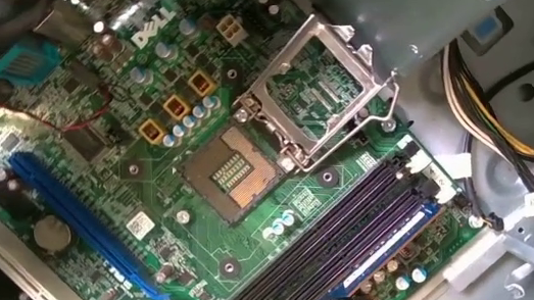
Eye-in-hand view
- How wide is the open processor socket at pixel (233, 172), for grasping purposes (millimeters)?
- Approx. 41 mm
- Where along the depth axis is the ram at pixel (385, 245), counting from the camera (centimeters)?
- Approx. 20.5 cm
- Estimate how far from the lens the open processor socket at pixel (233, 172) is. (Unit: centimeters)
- Approx. 22.0 cm
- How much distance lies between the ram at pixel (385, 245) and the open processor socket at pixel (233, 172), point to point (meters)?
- Approx. 0.090 m
